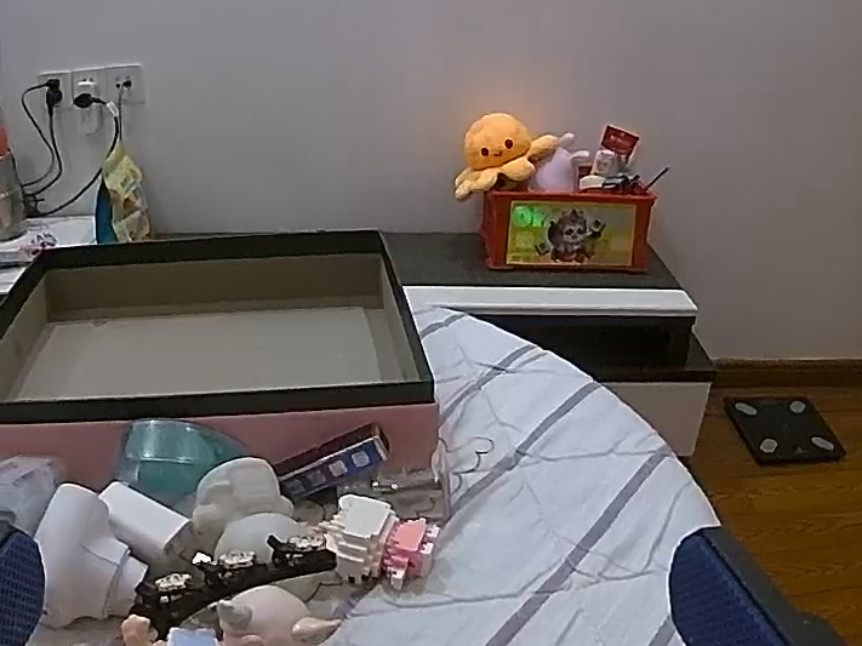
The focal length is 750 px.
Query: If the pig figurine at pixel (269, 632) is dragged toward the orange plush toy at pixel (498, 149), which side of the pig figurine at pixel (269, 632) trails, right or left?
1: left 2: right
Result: 1
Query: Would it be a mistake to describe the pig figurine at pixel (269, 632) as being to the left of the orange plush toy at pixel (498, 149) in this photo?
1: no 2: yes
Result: 1
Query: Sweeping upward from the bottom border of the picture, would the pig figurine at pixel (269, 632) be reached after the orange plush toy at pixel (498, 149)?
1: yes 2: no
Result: 2
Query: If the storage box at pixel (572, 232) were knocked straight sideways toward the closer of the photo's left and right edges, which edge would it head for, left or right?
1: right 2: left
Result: 1
